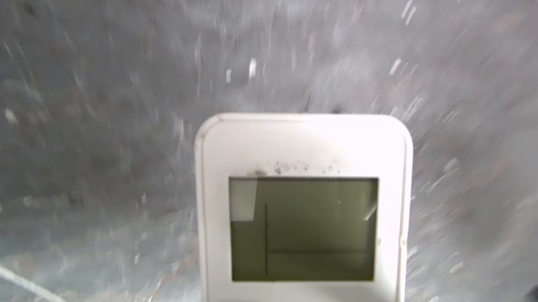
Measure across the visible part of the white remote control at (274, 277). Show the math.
Physical size ≈ 5.4 cm
Edge pixels: (201, 277), (404, 277)
Size in pixels = 404 − 201 = 203 px
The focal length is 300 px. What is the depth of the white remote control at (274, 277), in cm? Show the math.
Depth = focal length × physical size ÷ size in pixels = 300 × 5.4 ÷ 203 = 8.0 cm
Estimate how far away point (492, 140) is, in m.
0.378
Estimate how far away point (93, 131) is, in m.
0.136
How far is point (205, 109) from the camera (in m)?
0.165
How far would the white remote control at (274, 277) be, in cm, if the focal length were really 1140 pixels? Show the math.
Depth = focal length × physical size ÷ size in pixels = 1140 × 5.4 ÷ 203 = 30.3 cm
